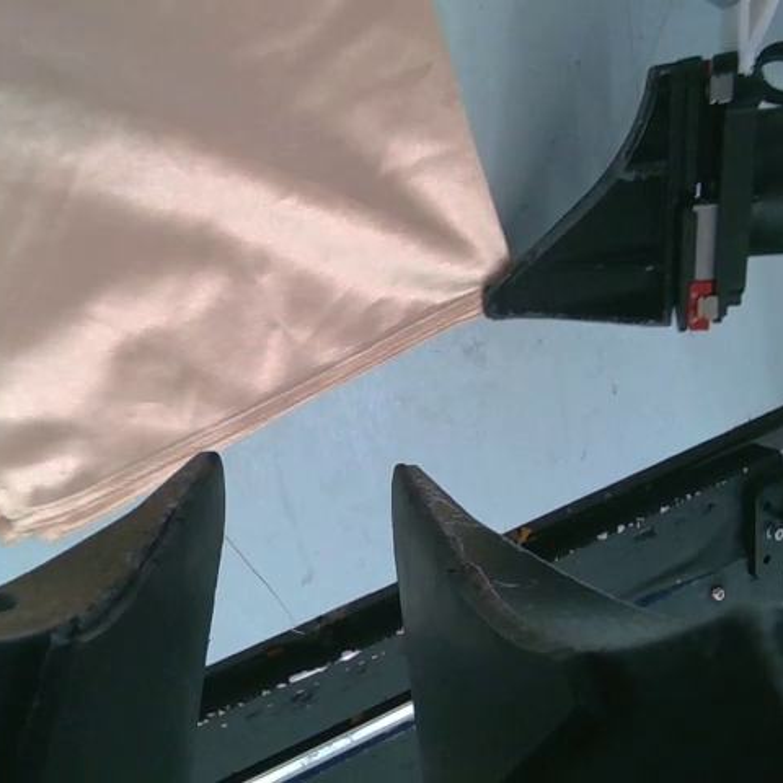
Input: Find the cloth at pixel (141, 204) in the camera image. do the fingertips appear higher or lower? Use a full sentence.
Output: The fingertips are lower in the camera image.
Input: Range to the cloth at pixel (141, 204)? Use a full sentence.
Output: The cloth lies at roughly 10.7 in from the camera.
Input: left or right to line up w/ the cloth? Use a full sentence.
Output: The cloth lies to the gripper's left.
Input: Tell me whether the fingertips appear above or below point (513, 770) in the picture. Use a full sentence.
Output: In the picture, the fingertips are above point (513, 770).
